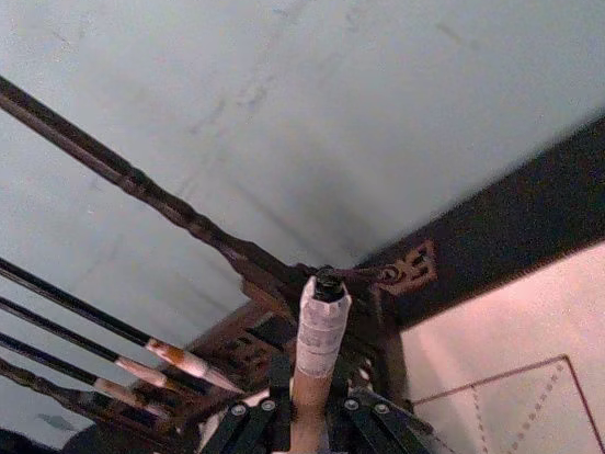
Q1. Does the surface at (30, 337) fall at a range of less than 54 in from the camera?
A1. yep

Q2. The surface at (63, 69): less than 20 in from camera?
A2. yep

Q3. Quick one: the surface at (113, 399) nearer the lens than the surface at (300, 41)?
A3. nope

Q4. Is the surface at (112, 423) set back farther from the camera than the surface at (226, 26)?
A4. yep

